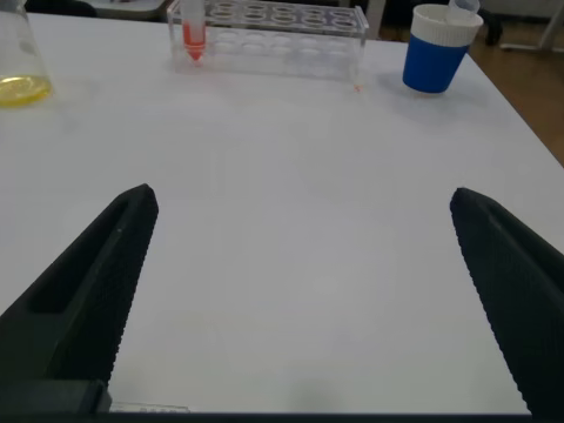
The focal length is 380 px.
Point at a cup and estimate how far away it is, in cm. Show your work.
Location: (441, 39)
Edge pixels: (435, 93), (447, 22)
Span in the image = sqrt((447 - 435)**2 + (93 - 22)**2) = 72 px
Real span ~ 8.5 cm
Distance from the camera = focal length * real span / span in the image = 380 * 8.5 / 72 = 44.9 cm
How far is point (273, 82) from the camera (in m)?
0.489
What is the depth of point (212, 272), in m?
0.272
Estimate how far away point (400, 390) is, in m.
0.222
